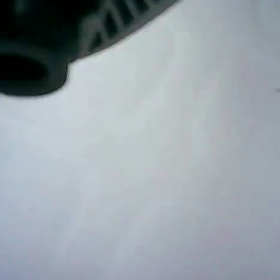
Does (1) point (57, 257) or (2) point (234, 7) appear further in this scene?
(1) point (57, 257)

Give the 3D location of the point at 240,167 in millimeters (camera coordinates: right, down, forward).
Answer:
(87, 24, 235)

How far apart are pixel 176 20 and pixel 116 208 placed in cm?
16.7

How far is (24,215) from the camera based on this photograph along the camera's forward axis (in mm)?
258

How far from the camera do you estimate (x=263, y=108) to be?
0.217 metres

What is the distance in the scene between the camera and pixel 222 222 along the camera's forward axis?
25.4 cm

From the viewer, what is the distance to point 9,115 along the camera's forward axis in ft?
0.742

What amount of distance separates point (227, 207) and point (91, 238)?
0.433 feet

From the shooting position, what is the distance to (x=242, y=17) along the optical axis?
0.642ft

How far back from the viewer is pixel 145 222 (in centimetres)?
25.7

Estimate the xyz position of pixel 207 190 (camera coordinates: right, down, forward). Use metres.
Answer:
(0.060, 0.046, 0.244)

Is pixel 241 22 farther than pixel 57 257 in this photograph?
No

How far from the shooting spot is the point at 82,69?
0.212m

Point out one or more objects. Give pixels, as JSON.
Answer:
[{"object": "black sleeve", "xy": [11, 66]}]

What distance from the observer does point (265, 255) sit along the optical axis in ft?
0.872

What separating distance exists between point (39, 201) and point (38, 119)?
0.077 meters

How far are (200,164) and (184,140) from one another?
1.03 inches
